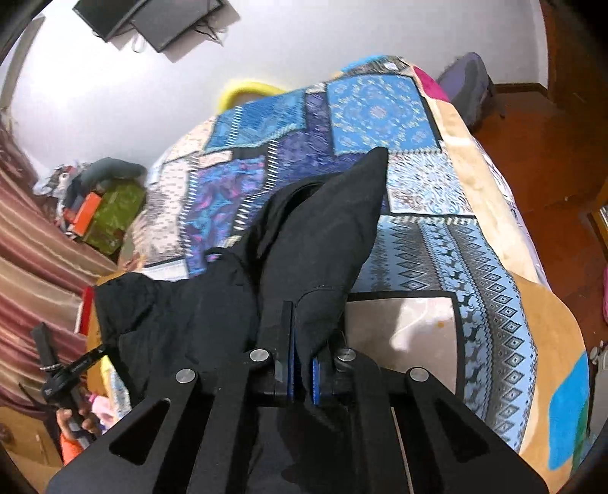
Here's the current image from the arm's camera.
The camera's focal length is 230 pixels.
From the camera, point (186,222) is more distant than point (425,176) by 0.129 meters.
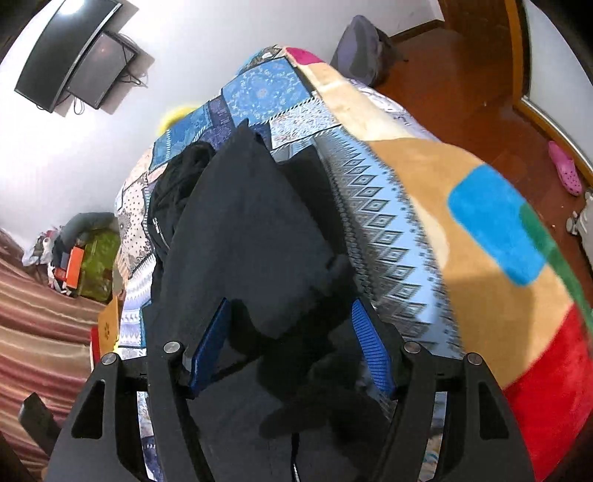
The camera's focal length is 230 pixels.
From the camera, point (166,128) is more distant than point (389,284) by 0.955 meters.
